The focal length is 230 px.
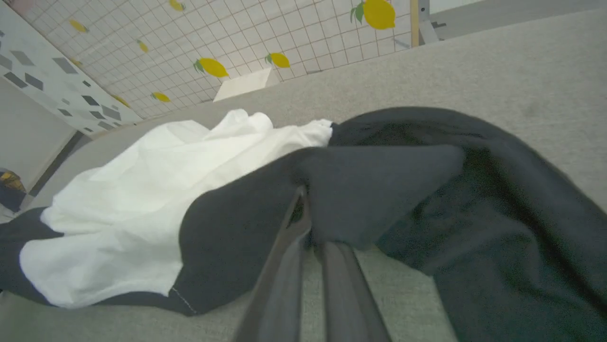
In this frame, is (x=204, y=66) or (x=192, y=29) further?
(x=204, y=66)

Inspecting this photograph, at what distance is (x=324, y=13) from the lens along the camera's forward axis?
0.665 metres

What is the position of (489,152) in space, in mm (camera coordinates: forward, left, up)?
(130, -106, 10)

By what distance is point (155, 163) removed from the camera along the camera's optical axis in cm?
19.6

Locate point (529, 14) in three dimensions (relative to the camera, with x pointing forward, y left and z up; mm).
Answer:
(714, -742, 507)

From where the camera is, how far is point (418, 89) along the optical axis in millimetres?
207

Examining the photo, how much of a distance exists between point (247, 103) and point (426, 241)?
27.0cm

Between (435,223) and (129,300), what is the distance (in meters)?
0.227

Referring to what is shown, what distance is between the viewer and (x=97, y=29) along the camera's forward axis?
0.795m

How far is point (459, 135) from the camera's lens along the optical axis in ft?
0.454

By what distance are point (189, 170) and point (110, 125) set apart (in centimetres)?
147.4

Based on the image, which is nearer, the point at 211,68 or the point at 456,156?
the point at 456,156

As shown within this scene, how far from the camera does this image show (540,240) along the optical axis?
0.368 ft

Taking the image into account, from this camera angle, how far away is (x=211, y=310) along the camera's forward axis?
159mm

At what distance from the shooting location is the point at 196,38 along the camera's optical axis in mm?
784

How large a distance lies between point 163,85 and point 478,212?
116.3 cm

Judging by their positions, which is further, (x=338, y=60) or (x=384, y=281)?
(x=338, y=60)

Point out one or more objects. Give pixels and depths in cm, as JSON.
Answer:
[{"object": "lemon-printed grid panel", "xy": [294, 23], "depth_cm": 70.2}]
